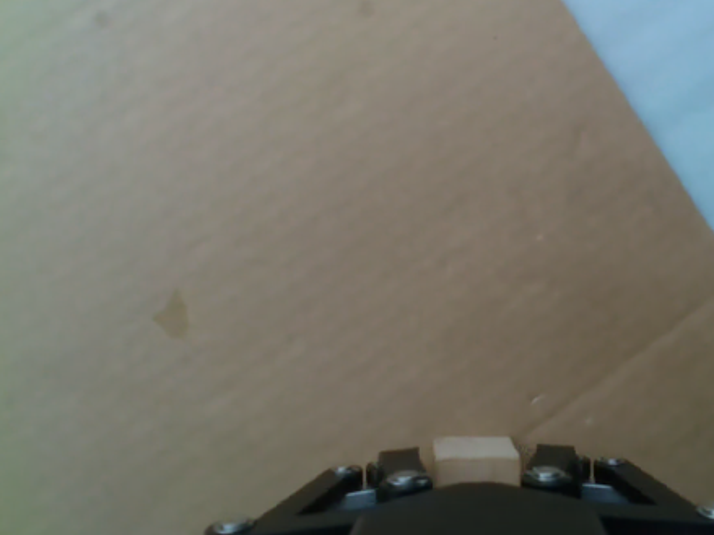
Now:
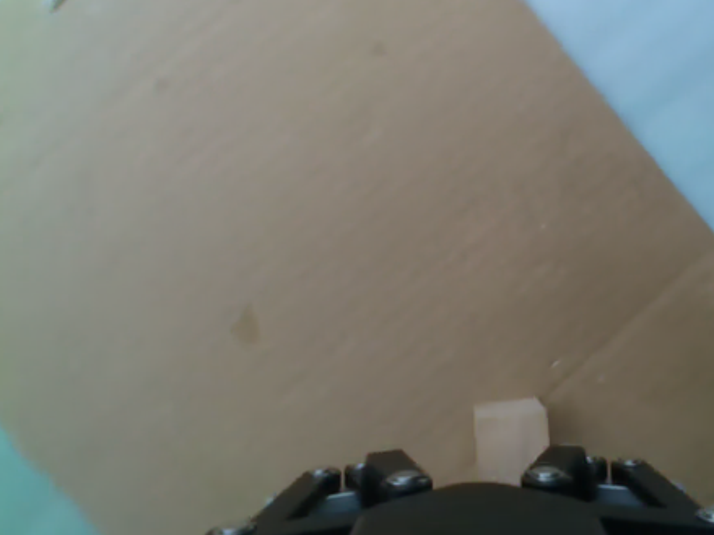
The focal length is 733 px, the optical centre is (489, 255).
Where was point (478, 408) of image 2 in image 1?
[439, 444]
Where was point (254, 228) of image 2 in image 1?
[195, 203]
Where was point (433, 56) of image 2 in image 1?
[431, 24]
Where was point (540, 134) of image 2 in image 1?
[547, 130]
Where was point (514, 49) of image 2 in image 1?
[527, 27]
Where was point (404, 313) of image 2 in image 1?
[363, 322]
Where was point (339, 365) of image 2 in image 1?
[279, 376]
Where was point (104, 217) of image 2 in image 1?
[16, 169]
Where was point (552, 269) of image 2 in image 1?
[543, 289]
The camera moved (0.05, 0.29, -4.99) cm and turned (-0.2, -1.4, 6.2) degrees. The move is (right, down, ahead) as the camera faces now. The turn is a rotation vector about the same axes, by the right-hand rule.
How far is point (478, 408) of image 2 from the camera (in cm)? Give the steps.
Match in image 1: (439, 444)
Lens distortion: small
Corrected for the turn = (439, 444) rotated by (0.2, 1.4, -6.2) degrees = (477, 444)
Shift in y = 444 - 408 = 36 px
Pixels from centre = 444 - 255 = 189 px
Depth = (focal length · move down - pixels from centre · move ahead) / shift = (733 · 0.29 - 189 · (-4.99)) / 36 = (212.57 - (-943.11)) / 36 = 1155.68 / 36 = 32.1 cm
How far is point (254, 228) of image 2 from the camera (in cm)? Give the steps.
Match in image 1: (195, 203)
Lens distortion: small
Corrected for the turn = (195, 203) rotated by (0.2, 1.4, -6.2) degrees = (212, 232)
Shift in x = 212 - 254 = -42 px
Pixels from centre = 212 - 489 = -277 px
Depth = (focal length · move right - pixels from centre · move ahead) / shift = (733 · 0.05 - (-277) · (-4.99)) / (-42) = (36.65 - 1382.23) / (-42) = -1345.58 / (-42) = 32.0 cm
